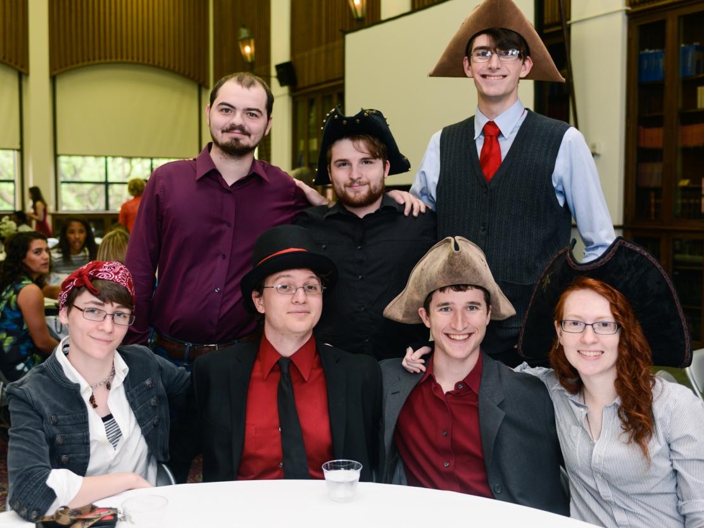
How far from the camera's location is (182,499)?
5.13ft

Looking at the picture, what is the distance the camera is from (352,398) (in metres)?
2.08

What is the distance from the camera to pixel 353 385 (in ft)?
6.86

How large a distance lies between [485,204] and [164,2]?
12.2 metres

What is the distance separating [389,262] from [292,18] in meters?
9.60

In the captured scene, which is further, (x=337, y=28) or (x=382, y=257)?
(x=337, y=28)

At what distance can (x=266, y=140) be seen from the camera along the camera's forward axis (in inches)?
473

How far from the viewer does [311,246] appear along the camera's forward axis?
2148 mm

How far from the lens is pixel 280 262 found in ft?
6.79

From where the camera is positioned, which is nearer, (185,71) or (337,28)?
(337,28)

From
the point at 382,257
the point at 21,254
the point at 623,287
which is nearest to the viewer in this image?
the point at 623,287

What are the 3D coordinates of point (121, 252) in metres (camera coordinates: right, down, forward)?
(-1.43, -0.07, 4.63)

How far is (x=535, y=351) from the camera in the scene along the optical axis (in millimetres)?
2101

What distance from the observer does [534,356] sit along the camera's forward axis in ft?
6.94

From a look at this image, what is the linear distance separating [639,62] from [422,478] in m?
5.42

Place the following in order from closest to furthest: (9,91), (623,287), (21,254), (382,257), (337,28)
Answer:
(623,287)
(382,257)
(21,254)
(337,28)
(9,91)

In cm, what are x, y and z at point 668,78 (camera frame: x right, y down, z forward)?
(265, -156, 621)

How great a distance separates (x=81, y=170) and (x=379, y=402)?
11.9 m

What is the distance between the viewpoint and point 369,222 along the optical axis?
244 centimetres

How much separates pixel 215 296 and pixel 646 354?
1.37 metres

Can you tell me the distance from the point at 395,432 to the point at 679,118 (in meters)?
5.18

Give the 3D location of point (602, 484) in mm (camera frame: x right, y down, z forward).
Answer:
(607, 534, 1800)

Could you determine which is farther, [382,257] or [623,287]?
[382,257]
